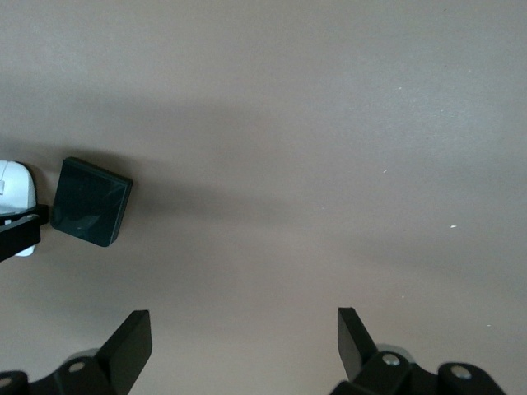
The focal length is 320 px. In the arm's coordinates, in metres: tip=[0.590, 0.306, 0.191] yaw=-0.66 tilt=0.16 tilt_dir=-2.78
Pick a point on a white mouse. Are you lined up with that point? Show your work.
White mouse: at (17, 187)
Going straight down, the gripper lands at: (268, 209)
Gap right in the picture ≈ -0.274 m
Gap up in the picture ≈ 0.027 m
Picture right, in the arm's axes = (cos(yaw), sin(yaw)) = (cos(-0.66), sin(-0.66)) = (0.790, -0.613)
Picture up, in the arm's axes = (-sin(yaw), cos(yaw)) = (0.613, 0.790)
Move = gap right × picture right + gap up × picture up = -0.274 × (0.790, -0.613) + 0.027 × (0.613, 0.790) = (-0.200, 0.189) m
Goal = tip + move = (0.590, 0.306) + (-0.200, 0.189) = (0.390, 0.495) m
Distance to move = √((-0.200)² + 0.189²) = 0.275 m
Lined up (within 0.02 m)? 0.275 ≥ 0.02, so no
